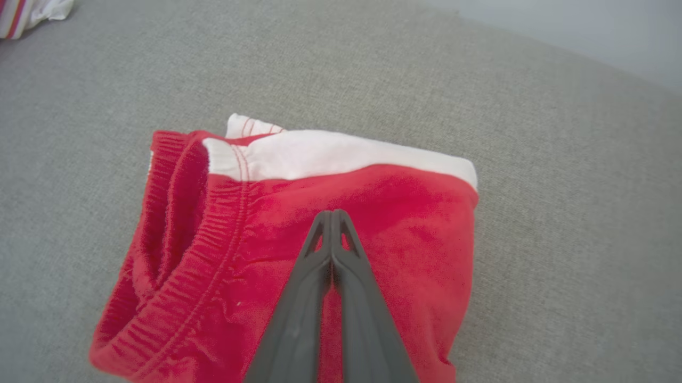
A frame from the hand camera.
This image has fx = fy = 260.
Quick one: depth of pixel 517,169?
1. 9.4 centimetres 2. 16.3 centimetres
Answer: 2. 16.3 centimetres
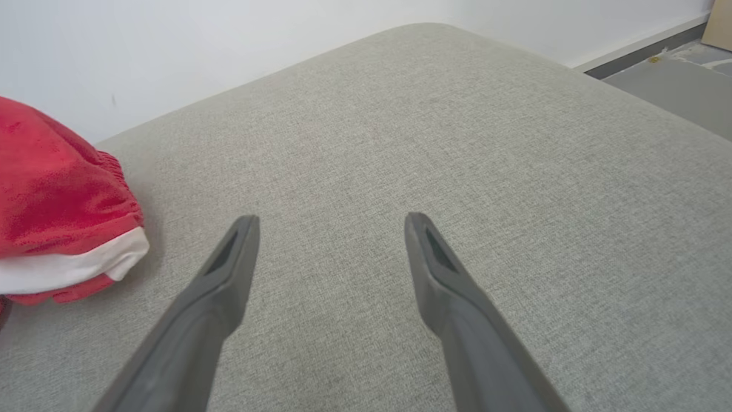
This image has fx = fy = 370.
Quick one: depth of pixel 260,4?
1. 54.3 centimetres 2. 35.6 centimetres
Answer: 1. 54.3 centimetres
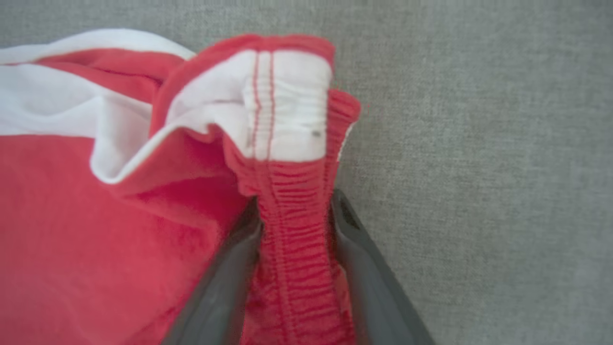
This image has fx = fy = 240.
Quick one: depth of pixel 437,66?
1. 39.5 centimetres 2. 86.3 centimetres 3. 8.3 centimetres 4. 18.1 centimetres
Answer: 3. 8.3 centimetres
